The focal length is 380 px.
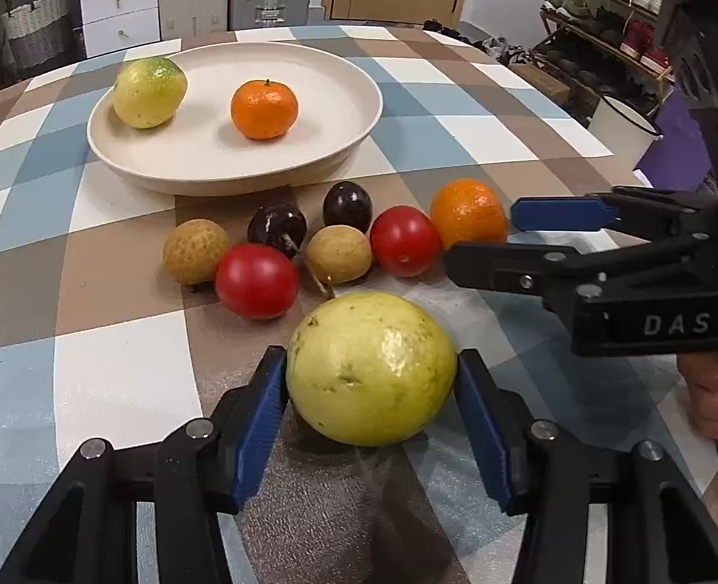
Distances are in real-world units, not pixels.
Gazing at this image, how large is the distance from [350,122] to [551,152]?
0.679 ft

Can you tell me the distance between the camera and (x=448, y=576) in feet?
0.39

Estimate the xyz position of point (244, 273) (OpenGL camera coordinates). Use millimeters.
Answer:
(-49, 7, -156)

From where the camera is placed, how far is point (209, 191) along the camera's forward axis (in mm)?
193

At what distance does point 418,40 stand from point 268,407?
1.850ft

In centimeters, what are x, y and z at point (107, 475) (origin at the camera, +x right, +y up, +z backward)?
(-5.4, -4.1, -6.1)

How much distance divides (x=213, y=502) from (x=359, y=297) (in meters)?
0.08

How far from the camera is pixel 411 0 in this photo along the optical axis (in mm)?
2256

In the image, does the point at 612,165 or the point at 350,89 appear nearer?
the point at 350,89

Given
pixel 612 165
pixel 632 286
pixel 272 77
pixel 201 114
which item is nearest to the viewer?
pixel 632 286

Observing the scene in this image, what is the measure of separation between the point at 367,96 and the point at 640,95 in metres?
1.76

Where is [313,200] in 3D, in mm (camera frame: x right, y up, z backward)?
(-29, 57, -230)

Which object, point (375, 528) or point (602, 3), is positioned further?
point (602, 3)

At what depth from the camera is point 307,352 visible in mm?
109

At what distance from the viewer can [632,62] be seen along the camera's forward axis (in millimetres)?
1075

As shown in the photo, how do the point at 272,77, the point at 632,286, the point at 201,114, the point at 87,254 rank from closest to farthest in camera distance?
the point at 632,286
the point at 87,254
the point at 201,114
the point at 272,77

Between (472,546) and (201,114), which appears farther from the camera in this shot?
(201,114)

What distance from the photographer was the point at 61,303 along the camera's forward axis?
15.9 cm

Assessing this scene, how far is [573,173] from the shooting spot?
12.17 inches

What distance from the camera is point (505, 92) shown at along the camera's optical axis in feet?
1.32

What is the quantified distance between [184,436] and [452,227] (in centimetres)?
15.5

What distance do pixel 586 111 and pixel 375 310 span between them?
6.305 ft

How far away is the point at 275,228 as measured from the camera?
7.13 inches
